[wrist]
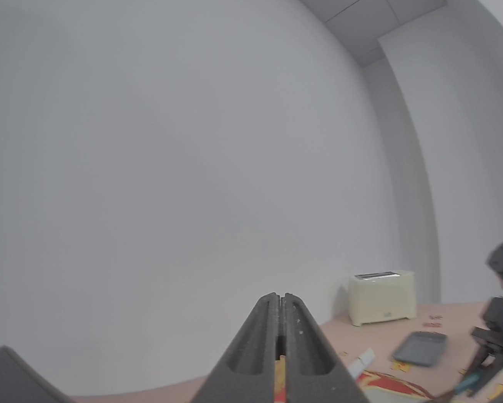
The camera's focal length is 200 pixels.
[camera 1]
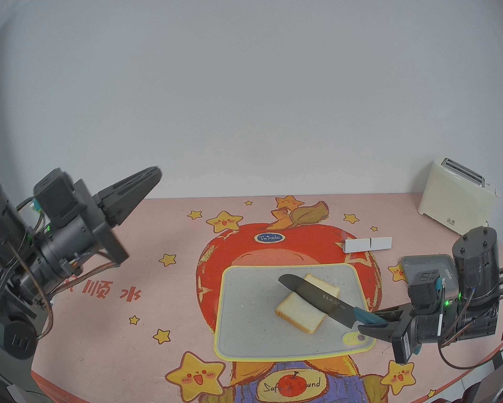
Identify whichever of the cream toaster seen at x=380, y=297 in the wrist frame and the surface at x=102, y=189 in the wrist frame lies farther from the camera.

The cream toaster seen at x=380, y=297 in the wrist frame.

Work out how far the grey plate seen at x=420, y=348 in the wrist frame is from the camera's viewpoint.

~30.7 centimetres.

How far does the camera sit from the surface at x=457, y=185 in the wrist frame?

~94.4 centimetres.

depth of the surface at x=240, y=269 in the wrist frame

~49.8 centimetres.

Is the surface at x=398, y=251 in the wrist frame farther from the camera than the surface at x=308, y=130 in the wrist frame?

Yes.

